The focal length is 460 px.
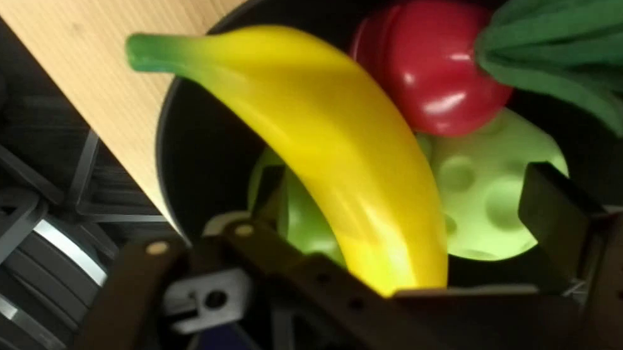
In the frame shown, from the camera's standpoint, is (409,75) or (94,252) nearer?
(409,75)

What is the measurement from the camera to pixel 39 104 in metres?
1.333

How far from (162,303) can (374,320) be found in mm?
47

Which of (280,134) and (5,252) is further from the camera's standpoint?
(5,252)

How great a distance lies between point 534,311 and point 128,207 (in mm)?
1555

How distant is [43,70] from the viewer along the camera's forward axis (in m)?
1.253

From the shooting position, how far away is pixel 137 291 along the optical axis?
0.310 feet

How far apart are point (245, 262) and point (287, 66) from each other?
48mm

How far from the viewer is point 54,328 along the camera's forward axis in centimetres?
106.4

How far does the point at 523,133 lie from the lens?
155 mm

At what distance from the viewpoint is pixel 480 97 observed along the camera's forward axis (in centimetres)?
12.8

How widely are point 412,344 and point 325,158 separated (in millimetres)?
54

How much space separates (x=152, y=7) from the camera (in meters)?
0.198

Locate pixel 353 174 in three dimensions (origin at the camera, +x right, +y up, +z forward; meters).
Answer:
(0.011, 0.000, 0.115)

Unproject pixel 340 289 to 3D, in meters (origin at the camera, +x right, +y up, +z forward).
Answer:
(0.005, -0.021, 0.085)

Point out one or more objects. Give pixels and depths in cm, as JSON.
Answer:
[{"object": "red radish", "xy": [436, 62], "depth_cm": 12.3}, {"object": "light green dimpled ball", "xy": [494, 188], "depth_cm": 15.2}, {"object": "yellow banana", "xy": [323, 112], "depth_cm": 11.3}]

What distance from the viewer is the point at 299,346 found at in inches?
3.71

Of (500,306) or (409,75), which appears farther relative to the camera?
(409,75)
